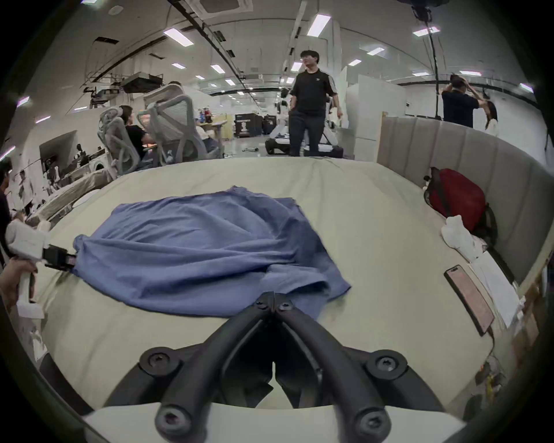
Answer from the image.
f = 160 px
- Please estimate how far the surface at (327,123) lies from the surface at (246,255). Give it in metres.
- Around 2.989 metres
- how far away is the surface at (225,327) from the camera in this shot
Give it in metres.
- Around 0.070 metres
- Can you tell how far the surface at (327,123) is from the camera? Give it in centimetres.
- Around 245.1 centimetres
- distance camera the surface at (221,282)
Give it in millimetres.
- Around 202 millimetres
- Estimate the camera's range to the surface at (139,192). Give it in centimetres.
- Around 52.5 centimetres
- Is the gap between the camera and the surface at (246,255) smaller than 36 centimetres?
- Yes
